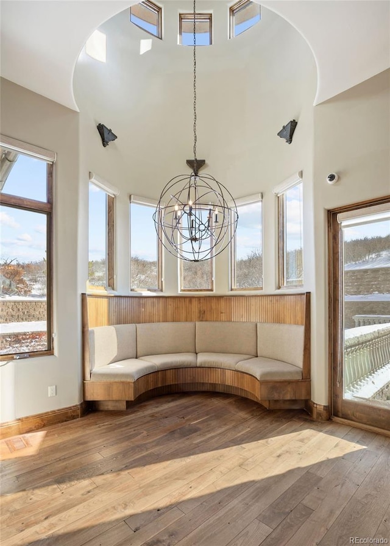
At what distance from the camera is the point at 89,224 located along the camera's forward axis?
395 centimetres

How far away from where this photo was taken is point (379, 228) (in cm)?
308

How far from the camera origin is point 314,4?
2.53 metres

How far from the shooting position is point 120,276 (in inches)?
173

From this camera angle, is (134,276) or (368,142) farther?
(134,276)

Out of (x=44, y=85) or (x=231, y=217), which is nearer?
(x=44, y=85)

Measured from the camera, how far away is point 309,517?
6.09 ft

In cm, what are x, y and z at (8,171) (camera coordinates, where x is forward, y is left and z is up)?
(306, 186, 101)

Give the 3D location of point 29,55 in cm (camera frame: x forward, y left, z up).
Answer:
(281, 151, 199)

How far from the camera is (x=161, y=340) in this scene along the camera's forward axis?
454cm

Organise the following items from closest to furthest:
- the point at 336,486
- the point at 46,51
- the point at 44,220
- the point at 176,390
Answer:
the point at 336,486
the point at 46,51
the point at 44,220
the point at 176,390

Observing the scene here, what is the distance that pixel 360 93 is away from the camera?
3.08m

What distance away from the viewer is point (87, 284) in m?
3.75

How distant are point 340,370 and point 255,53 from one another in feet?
13.6

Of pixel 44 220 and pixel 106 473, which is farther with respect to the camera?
pixel 44 220

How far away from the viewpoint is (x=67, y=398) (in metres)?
3.31

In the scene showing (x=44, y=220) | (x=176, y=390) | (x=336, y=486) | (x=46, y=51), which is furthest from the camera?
(x=176, y=390)

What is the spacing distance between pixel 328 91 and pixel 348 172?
90 cm

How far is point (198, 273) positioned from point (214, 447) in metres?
2.76

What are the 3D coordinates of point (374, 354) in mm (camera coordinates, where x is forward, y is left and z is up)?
(3076, -1793, -819)

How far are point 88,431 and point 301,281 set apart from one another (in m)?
2.97

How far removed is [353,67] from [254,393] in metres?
3.60

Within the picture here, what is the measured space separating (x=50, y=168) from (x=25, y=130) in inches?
16.3
